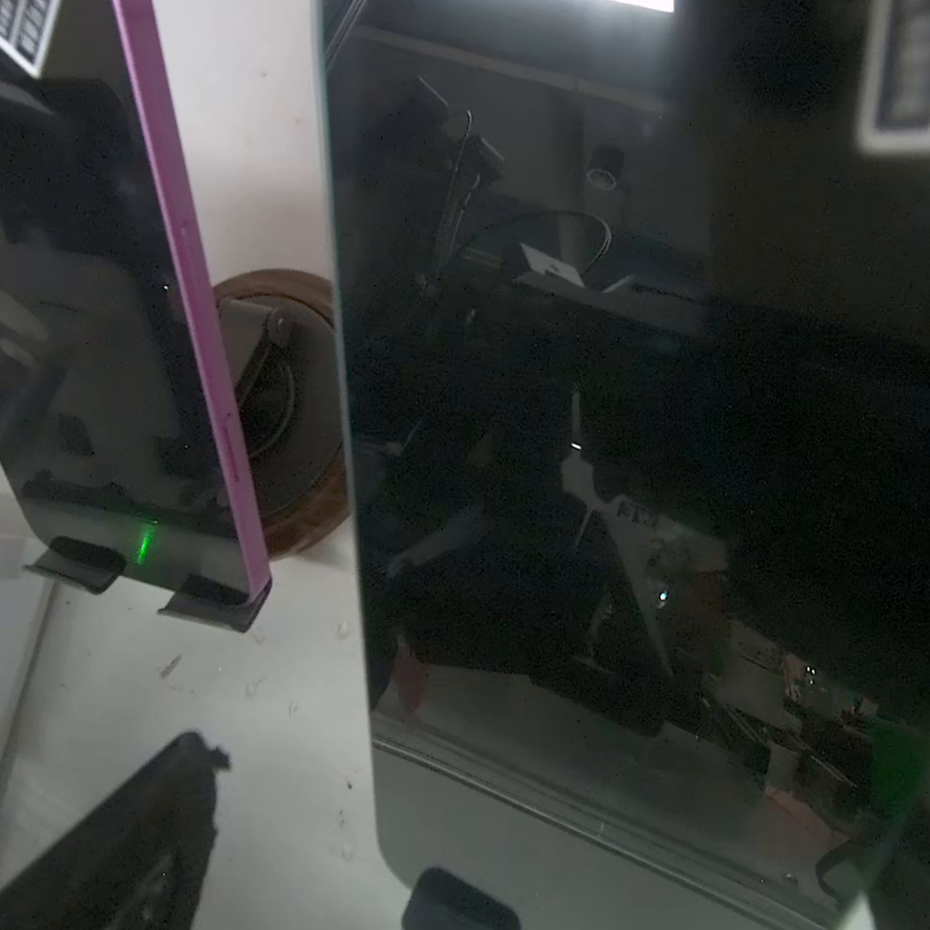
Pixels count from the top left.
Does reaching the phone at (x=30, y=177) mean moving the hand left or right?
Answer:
left
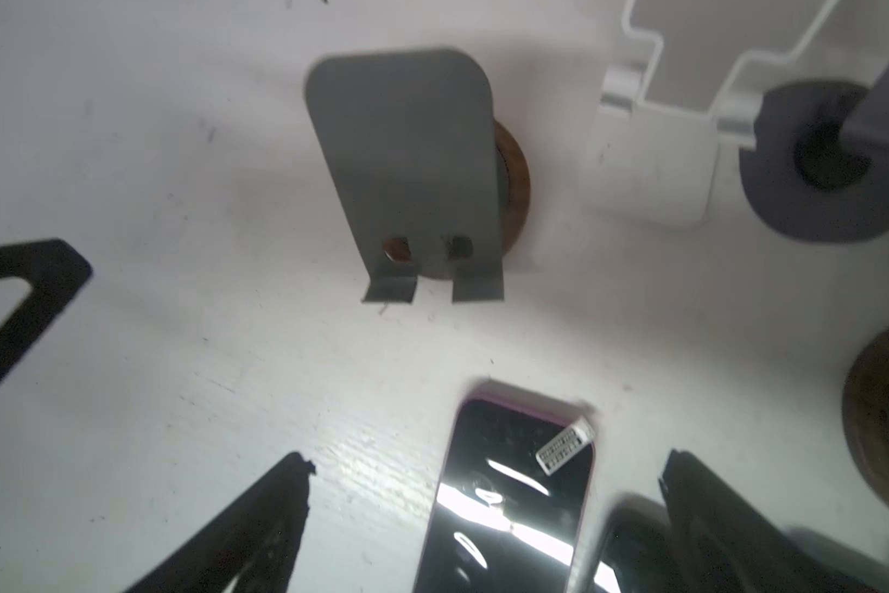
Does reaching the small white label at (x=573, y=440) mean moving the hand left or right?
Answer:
right
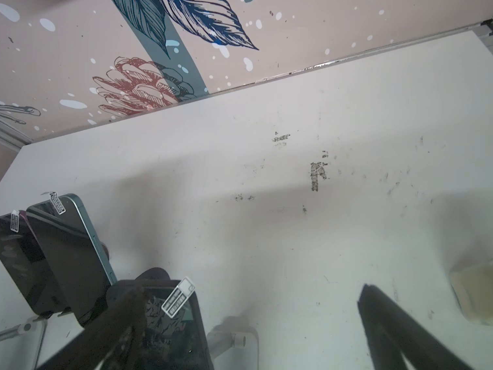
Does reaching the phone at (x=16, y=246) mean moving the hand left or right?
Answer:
left
